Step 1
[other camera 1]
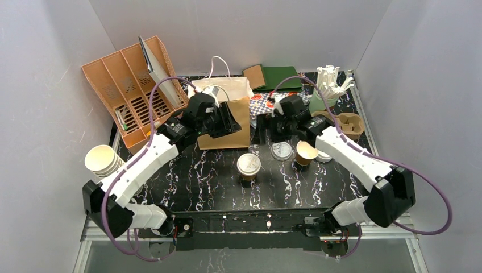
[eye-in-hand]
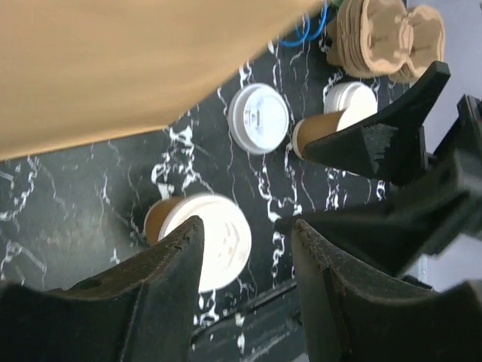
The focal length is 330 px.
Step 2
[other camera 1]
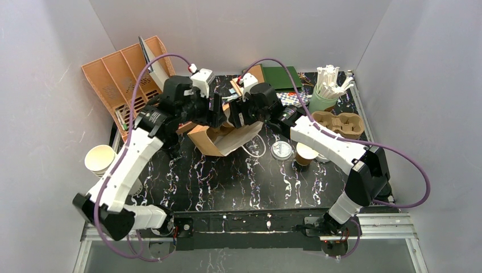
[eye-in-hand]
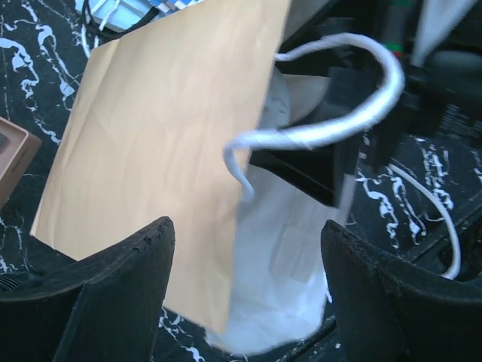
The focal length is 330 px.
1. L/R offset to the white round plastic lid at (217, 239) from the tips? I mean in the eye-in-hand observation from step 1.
In the left-right direction, the white round plastic lid at (217, 239) is displaced from the claw by 2.8 cm to the left.
